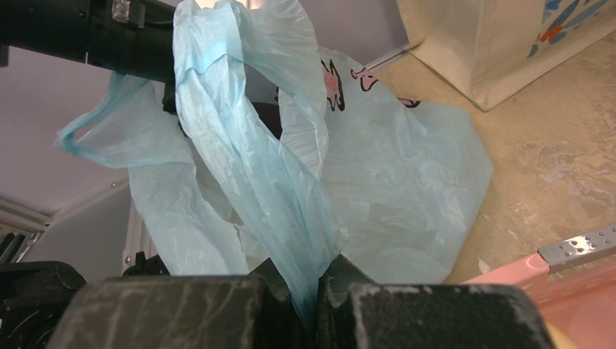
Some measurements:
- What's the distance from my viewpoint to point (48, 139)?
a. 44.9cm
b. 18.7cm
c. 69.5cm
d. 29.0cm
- a
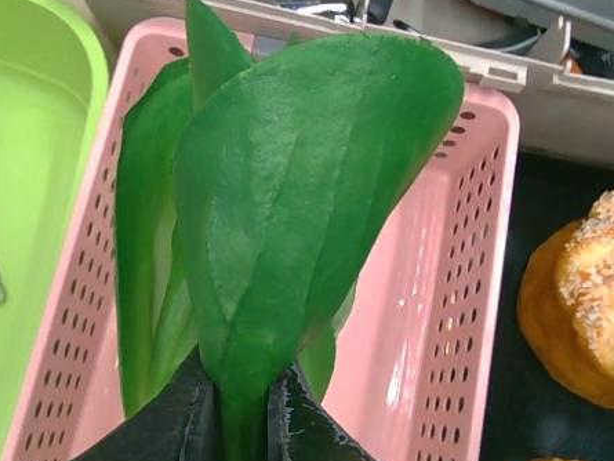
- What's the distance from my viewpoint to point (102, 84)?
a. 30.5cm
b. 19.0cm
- a
